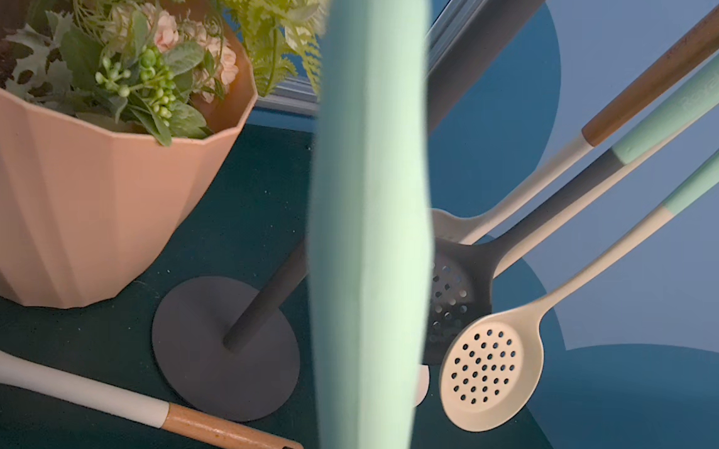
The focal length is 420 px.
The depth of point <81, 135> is 188 millimetres.
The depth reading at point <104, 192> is 217 millimetres.
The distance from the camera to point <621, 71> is 567 millimetres.
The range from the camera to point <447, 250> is 367 millimetres.
